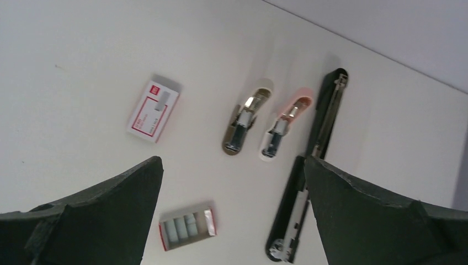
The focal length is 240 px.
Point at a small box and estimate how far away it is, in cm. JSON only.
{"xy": [150, 116], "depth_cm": 28.7}
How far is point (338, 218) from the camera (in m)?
0.10
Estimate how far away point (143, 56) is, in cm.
29.6
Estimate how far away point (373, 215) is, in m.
0.08
